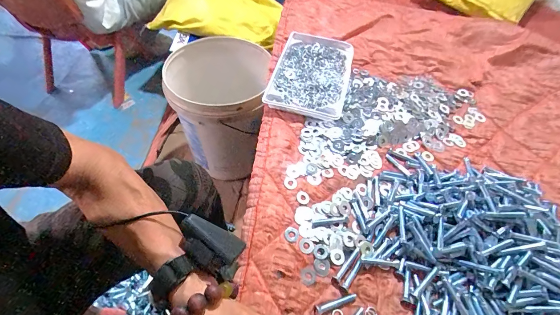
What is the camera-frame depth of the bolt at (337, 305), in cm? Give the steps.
Edge pixels: (314, 311), (356, 296)
True span parallel to the image plane: about 5.8 cm
Span in pixels = sqrt((356 - 314)^2 + (311 - 296)^2) = 45 px
Focal length: about 280 px
Distance from the camera = focal length * true span / span in pixels = 280 * 5.8 / 45 = 36.1 cm
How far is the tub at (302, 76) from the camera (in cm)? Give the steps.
Edge pixels: (318, 36), (299, 114)
True span parallel to the image plane: about 17.0 cm
Span in pixels = sqrt((318 - 299)^2 + (114 - 36)^2) = 80 px
Distance from the camera = focal length * true span / span in pixels = 280 * 17.0 / 80 = 59.5 cm
